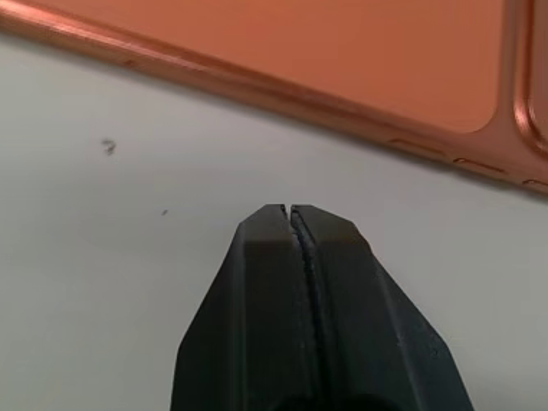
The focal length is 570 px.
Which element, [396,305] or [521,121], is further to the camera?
[521,121]

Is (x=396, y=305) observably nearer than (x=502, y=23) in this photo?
Yes

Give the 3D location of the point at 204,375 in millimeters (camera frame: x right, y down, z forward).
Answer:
(-7, 18, 61)

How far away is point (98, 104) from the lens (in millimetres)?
104

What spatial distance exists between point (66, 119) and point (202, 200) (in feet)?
0.095

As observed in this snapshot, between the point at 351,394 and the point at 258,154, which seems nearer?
the point at 351,394

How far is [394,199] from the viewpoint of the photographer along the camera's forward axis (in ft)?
0.382

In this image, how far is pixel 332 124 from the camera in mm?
112

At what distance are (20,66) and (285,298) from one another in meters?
0.069

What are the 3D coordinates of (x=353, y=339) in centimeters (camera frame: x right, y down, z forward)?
(0.9, 1.5, 6.3)

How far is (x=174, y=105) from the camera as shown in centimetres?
10.7

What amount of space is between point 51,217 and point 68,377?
0.089 ft

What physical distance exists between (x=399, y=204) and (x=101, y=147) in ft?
0.195

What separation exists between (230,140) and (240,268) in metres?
0.043

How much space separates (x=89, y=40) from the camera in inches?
3.91

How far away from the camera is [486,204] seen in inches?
4.84

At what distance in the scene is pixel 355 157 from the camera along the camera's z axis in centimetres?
11.6

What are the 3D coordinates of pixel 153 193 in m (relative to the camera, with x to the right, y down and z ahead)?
(-0.022, -0.002, 0.102)

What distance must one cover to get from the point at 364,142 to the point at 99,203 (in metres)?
0.054

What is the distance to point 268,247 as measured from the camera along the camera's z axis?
0.251ft

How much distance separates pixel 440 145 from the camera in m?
0.114
